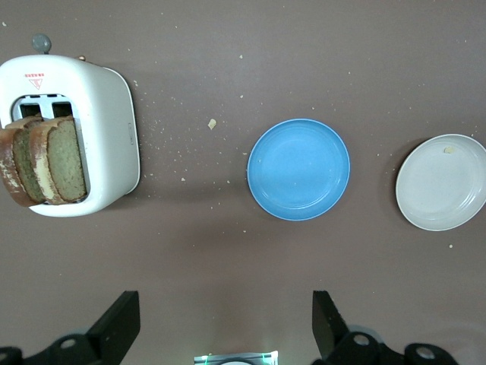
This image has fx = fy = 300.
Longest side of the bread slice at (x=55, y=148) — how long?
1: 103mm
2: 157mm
1
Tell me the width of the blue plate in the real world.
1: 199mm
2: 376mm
1
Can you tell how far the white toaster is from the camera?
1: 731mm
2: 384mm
2
